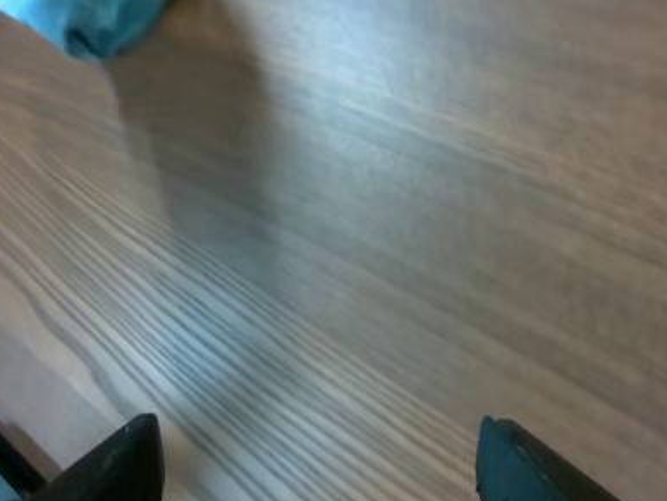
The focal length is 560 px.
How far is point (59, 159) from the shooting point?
16.51 inches

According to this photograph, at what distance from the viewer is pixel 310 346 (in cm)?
32.2

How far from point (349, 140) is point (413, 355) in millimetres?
121

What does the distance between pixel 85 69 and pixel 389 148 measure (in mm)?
251

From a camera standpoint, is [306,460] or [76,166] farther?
[76,166]

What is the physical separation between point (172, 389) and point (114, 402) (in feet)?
0.189

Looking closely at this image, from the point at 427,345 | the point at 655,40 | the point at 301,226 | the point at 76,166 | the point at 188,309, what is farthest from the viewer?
the point at 76,166

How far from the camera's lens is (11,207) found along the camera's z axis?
1.469ft

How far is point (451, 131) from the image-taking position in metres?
0.282

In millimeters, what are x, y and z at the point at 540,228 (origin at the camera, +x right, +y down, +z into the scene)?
(98, -11, 264)

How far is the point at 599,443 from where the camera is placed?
25.3 centimetres

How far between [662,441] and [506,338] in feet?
0.254

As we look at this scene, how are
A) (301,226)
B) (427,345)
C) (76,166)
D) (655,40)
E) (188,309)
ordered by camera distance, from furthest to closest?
(76,166) > (188,309) > (301,226) > (427,345) > (655,40)

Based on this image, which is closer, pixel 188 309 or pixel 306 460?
pixel 306 460

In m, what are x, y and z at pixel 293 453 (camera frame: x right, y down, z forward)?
(-0.024, 0.119, 0.329)

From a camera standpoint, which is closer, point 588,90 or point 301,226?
point 588,90

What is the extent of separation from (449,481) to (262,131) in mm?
220

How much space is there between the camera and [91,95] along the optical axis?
40.3 centimetres

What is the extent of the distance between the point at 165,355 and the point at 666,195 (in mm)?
303

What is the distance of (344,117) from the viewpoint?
1.017 feet

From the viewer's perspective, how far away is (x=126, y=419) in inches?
15.41

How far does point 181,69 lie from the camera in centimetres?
36.4

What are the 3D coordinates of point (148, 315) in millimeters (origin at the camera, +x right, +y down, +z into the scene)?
(-126, 44, 380)
